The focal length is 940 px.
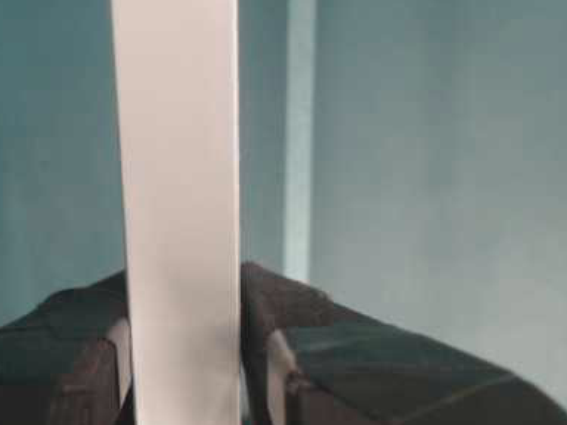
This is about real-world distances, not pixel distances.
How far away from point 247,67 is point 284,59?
0.018 metres

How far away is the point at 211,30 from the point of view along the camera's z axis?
115 mm

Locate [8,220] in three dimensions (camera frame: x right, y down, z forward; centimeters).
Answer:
(-14.3, 0.4, 47.8)

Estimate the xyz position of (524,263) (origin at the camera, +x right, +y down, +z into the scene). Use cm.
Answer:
(12.3, 2.6, 49.2)

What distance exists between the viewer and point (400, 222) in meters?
0.484

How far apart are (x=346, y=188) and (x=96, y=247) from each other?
13.2 centimetres

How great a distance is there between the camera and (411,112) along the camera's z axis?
1.530 feet

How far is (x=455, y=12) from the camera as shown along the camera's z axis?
0.453m

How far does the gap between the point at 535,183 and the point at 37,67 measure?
0.253 m

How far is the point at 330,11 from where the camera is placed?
450mm

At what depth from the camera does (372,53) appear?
0.457 m

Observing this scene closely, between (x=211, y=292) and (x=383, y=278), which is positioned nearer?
(x=211, y=292)

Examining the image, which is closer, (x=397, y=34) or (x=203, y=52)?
(x=203, y=52)

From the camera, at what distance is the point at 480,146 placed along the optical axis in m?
0.472

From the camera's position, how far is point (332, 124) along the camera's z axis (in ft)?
1.533

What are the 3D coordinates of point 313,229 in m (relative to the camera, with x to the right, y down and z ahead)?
(0.015, 0.009, 0.484)

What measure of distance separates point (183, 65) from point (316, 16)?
1.130 feet

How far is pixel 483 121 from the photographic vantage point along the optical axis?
1.538 feet

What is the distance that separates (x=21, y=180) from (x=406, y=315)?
21.2 cm

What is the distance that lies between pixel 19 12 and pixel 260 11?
116mm

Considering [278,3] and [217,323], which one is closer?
[217,323]
